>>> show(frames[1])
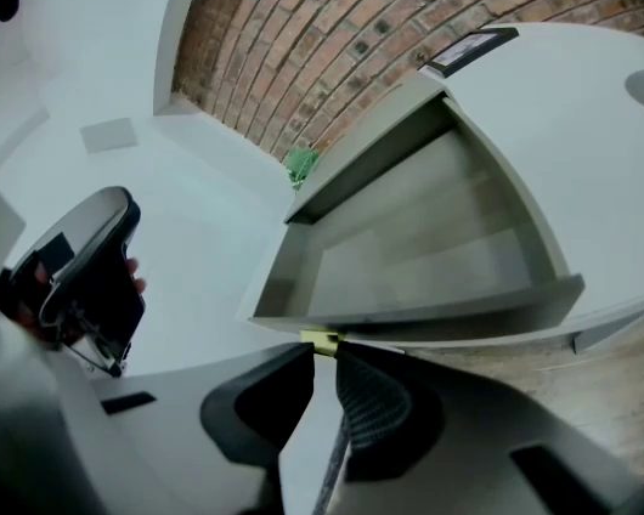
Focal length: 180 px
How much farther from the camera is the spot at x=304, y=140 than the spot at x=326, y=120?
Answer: 0.080 m
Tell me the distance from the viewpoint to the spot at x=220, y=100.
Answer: 0.506 m
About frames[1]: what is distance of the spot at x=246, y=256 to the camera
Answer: 0.684 m
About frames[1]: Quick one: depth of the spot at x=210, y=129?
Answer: 0.564 m
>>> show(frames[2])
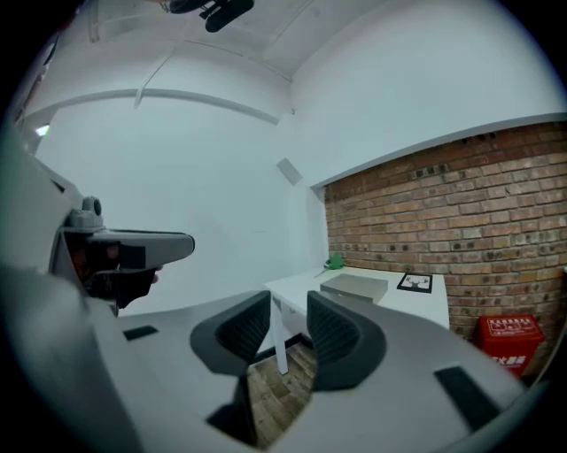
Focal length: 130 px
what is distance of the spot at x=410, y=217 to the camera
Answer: 0.607 m
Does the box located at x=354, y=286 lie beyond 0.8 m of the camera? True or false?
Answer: False
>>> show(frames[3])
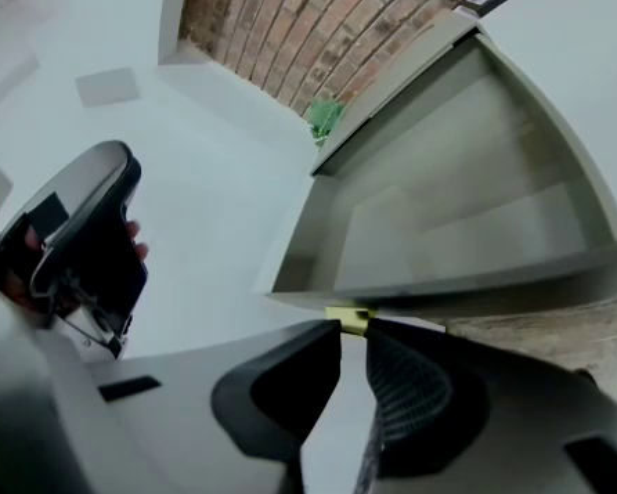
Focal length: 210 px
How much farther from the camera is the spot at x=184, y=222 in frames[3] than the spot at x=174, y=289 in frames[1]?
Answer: 0.115 m
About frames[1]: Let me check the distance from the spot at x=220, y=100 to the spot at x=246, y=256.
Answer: 0.619 m
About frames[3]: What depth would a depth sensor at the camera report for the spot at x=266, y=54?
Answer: 0.515 m
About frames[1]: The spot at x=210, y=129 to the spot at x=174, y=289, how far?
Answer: 0.612 m
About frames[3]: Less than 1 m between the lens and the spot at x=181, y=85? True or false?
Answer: True
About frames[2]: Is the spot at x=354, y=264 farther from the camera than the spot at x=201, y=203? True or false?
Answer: True
